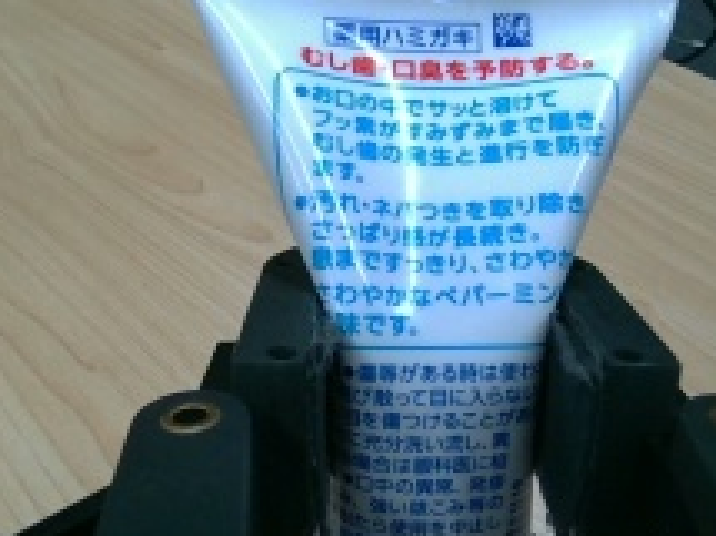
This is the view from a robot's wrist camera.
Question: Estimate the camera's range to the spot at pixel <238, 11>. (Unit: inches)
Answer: Around 3.3 inches.

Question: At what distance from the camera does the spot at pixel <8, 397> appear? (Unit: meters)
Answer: 0.281 meters, roughly.

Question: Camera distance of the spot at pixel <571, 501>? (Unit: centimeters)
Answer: 8.0 centimeters from the camera.

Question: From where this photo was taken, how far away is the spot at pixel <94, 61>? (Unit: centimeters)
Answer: Approximately 42.5 centimeters.

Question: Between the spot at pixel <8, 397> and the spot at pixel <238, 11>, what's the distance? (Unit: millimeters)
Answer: roughly 245 millimeters

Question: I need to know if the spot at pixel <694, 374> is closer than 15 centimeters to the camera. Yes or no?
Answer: no

